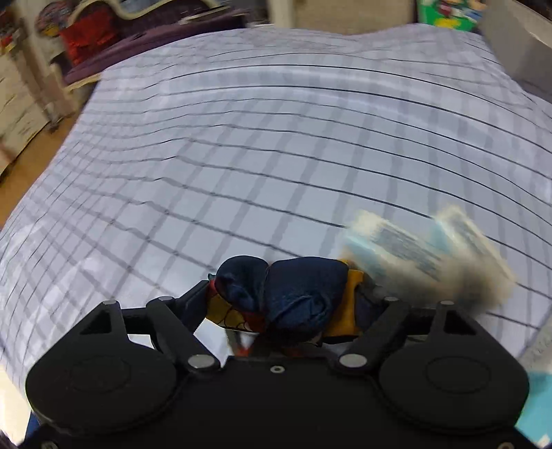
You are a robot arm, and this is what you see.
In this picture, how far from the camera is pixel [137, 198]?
27 cm.
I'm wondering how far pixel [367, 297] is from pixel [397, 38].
61 cm.
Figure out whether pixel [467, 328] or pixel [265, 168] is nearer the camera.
Pixel [467, 328].
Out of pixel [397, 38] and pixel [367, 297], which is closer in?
Pixel [367, 297].
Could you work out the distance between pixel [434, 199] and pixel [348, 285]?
14 cm.
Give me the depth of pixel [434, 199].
20 cm.
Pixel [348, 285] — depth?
13 cm.
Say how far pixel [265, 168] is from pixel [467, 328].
22 cm.
